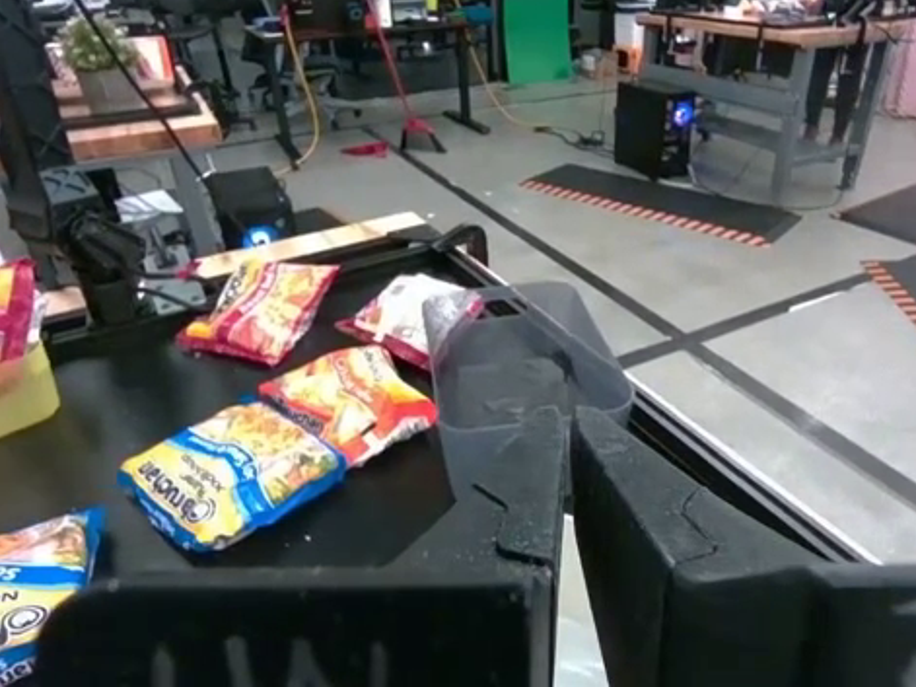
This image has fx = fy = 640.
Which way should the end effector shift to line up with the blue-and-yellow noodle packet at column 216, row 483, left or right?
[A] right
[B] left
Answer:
B
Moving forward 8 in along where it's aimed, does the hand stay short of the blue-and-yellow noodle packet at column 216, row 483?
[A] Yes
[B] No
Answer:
A
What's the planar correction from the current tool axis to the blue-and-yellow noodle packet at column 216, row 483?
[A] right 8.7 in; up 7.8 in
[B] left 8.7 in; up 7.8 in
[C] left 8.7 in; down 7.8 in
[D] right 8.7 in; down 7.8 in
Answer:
C
